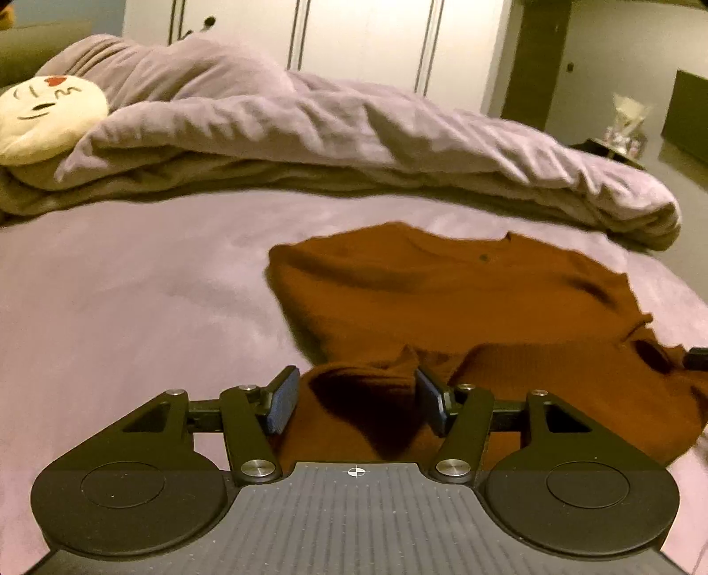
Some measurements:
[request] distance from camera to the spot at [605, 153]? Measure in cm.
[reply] ~165.7 cm
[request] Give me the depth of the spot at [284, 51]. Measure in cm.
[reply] ~161.4 cm
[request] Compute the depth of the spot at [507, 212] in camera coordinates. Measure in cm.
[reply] ~55.9 cm
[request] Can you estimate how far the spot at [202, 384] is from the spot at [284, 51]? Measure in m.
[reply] ~2.118 m
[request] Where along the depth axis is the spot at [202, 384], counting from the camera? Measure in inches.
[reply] ~8.2 in
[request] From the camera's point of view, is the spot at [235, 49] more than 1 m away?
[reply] No
